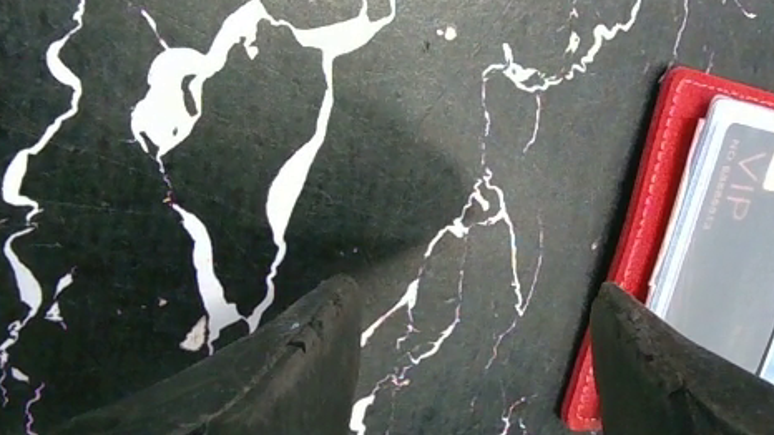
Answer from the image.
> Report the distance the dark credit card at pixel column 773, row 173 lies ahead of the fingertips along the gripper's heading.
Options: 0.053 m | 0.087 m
0.053 m
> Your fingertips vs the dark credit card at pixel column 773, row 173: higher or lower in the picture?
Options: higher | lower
lower
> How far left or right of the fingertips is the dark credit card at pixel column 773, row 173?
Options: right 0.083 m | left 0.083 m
right 0.083 m
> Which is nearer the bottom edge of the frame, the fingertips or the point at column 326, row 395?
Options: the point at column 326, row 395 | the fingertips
the point at column 326, row 395
